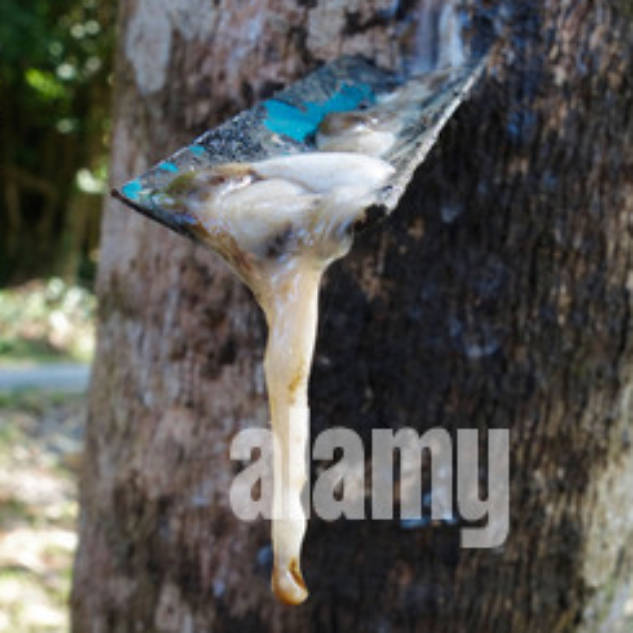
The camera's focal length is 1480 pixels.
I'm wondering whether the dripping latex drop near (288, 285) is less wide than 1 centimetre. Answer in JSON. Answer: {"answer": false}
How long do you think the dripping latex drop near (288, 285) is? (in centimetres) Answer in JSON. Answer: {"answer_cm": 8.5}
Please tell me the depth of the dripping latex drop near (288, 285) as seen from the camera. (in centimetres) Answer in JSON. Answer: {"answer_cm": 28.4}
